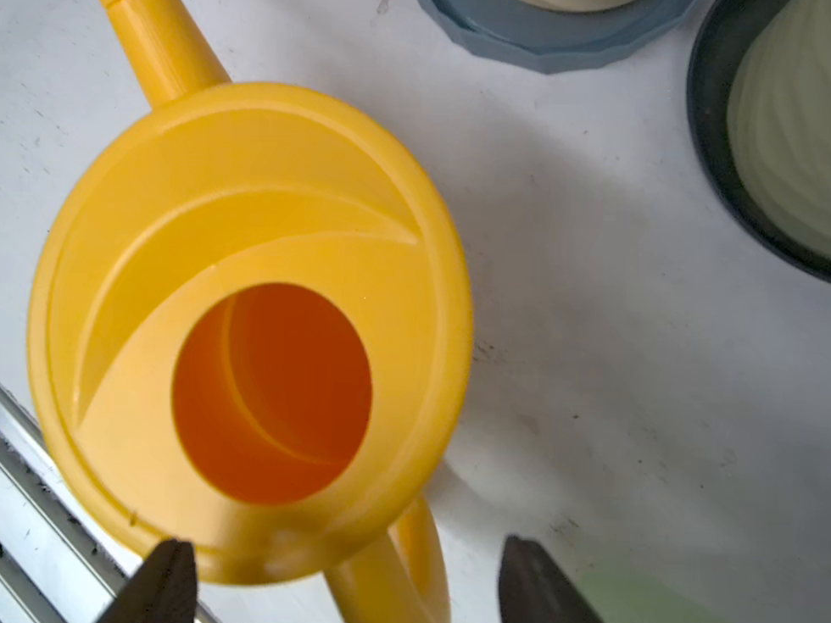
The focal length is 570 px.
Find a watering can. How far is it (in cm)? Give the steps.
Pixel: (249, 163)
Opposite edges: (35, 279), (462, 247)
Apparent size = √((462 − 35)² + (279 − 247)²) = 428 px
Physical size ≈ 8.5 cm
Distance = focal length × physical size / apparent size = 570 × 8.5 / 428 = 11.3 cm
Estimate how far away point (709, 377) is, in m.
0.21
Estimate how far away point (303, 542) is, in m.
0.10
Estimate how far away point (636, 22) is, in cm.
22.5
